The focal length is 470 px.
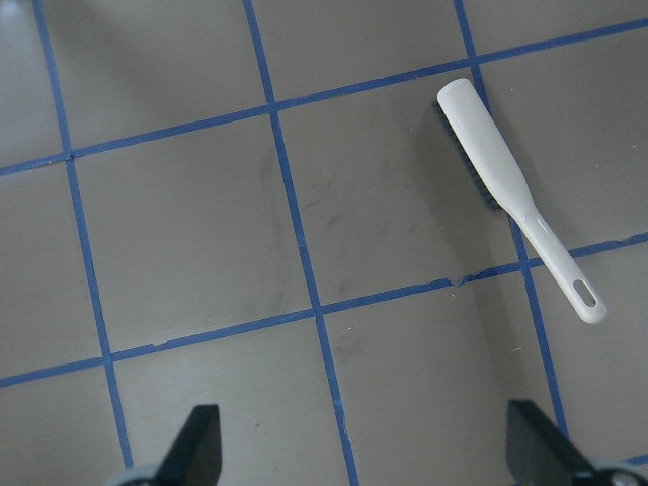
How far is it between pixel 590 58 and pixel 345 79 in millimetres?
275

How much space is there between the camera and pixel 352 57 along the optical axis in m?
0.531

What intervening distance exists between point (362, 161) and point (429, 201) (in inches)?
3.44

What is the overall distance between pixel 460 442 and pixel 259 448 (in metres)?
0.222

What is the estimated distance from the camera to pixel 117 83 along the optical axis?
0.537 m

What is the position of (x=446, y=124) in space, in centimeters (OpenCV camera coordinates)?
(13.5, -13.5, 52.6)

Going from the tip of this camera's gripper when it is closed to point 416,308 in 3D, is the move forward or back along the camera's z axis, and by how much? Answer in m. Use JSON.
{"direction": "forward", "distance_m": 0.363}

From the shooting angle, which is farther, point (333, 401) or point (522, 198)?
point (333, 401)

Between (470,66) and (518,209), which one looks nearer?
(518,209)

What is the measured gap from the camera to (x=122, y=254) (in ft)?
1.746

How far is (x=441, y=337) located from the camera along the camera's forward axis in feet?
1.711

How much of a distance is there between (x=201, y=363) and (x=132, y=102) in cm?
30.7

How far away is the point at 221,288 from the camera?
52.9cm

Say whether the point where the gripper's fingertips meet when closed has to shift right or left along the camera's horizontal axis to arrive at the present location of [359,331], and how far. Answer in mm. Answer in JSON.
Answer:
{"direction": "right", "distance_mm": 26}

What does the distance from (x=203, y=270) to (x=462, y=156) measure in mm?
317

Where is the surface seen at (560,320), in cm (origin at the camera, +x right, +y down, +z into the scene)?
(25.9, 8.4, 51.8)

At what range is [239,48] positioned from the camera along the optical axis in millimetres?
535

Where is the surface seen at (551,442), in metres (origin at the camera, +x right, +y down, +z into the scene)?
(0.057, 0.050, 0.119)

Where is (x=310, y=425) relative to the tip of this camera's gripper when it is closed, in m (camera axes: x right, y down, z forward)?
(-0.029, 0.144, 0.362)

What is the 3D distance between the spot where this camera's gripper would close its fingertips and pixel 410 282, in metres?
0.373

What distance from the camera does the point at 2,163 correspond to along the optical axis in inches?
21.19

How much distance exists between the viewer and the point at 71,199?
0.535 metres

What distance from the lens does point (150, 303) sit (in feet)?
1.739

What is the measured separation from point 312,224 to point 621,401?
39.2 cm

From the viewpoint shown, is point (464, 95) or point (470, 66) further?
point (470, 66)
